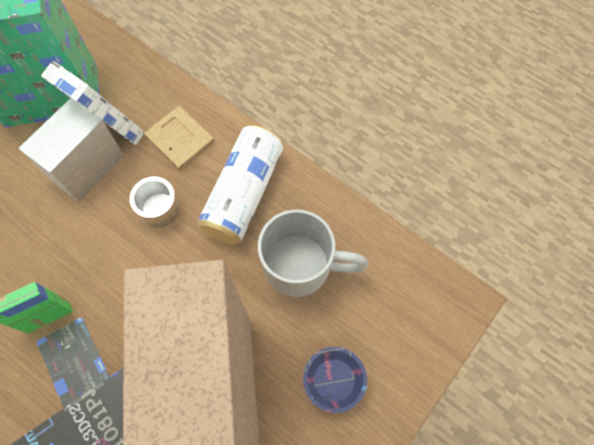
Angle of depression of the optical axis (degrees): 69
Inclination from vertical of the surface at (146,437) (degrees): 90
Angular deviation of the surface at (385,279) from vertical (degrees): 90
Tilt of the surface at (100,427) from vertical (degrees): 90
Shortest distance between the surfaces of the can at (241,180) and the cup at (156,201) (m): 0.033
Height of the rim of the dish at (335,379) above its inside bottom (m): 0.015
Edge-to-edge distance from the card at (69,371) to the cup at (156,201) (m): 0.127
